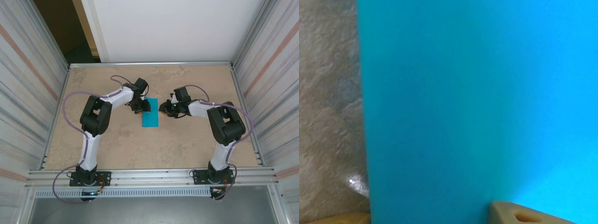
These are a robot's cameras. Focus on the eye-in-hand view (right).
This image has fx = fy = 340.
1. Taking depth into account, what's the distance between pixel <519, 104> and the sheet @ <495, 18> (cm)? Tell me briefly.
Roughly 2.3 cm in a straight line.
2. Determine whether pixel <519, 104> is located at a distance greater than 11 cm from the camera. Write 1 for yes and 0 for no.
0
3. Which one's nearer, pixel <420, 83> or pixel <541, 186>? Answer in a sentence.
Pixel <420, 83> is in front.
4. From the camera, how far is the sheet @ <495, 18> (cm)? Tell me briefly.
Looks like 7.4 cm.
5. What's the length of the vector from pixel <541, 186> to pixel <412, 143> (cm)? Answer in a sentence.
My estimate is 4.5 cm.
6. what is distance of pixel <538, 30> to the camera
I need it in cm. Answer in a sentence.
Its depth is about 8.0 cm.
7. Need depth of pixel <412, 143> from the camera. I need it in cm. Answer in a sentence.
That's 7.8 cm.
